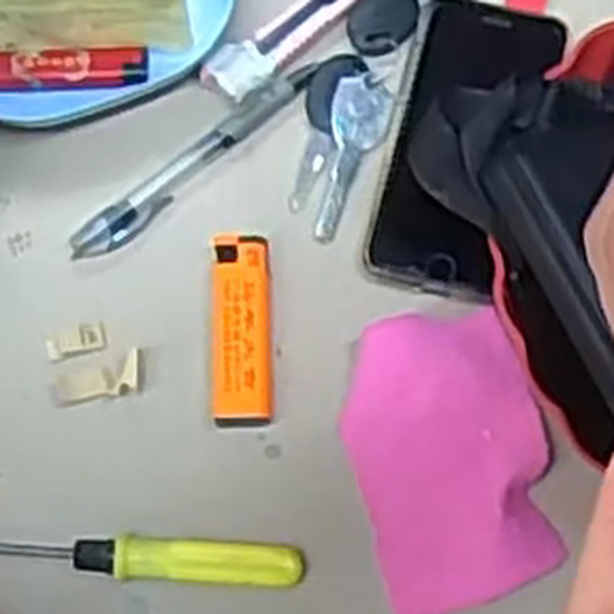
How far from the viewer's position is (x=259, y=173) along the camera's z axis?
1.915 feet

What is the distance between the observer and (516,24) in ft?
1.996

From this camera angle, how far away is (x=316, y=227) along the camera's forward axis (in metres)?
0.576

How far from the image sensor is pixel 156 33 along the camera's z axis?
1.926ft

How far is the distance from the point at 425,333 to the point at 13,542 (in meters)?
0.189

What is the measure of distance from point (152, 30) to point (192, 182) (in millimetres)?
69

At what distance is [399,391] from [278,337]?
5.8 cm

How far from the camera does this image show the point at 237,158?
23.09 inches

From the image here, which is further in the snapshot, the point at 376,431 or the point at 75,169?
the point at 75,169

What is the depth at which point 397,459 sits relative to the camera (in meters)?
0.537

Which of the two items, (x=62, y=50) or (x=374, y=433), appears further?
(x=62, y=50)

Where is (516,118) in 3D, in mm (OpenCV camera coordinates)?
(83, -74, 527)

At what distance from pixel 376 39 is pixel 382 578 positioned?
9.56 inches

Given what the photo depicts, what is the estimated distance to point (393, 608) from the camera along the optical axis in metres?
0.521

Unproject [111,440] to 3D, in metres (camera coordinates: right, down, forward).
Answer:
(-0.082, 0.056, 0.548)

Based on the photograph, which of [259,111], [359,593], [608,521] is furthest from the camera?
[259,111]

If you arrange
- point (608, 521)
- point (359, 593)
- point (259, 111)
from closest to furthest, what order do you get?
point (608, 521) < point (359, 593) < point (259, 111)

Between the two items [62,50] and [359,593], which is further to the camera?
[62,50]

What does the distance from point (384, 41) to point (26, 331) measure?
206 mm

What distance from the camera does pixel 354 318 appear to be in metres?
0.567

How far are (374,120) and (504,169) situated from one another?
0.095 metres

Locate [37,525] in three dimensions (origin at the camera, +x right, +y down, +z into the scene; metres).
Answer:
(-0.110, 0.089, 0.531)

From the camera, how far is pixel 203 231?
572mm
